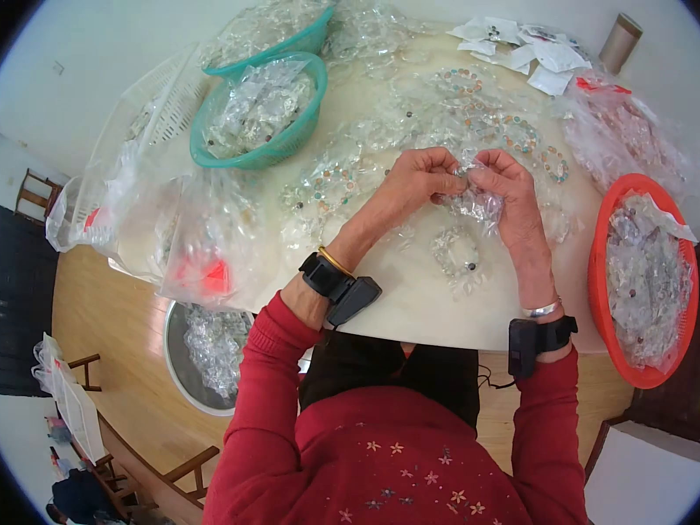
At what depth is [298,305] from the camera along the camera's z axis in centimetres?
29.8

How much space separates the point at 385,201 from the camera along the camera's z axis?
0.893 ft

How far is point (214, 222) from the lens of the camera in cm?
38.3

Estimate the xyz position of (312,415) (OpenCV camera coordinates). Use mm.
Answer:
(-62, 238, 368)

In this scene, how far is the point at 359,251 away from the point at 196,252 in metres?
0.276

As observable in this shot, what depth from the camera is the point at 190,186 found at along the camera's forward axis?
333 mm

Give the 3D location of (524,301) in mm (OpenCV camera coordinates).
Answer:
(206, 47, 268)

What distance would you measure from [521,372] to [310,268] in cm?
27.3

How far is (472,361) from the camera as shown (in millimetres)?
519

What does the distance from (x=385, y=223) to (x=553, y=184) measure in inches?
10.90

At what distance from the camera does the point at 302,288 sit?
0.980 feet

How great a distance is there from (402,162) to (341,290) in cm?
16.1

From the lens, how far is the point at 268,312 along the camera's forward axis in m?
0.302

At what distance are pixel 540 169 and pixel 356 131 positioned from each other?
0.947 ft

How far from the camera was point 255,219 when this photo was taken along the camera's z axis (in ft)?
1.281

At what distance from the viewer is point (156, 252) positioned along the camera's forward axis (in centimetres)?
40.3

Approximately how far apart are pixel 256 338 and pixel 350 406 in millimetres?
178

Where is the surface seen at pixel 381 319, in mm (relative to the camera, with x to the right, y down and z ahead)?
(40, 73, 338)
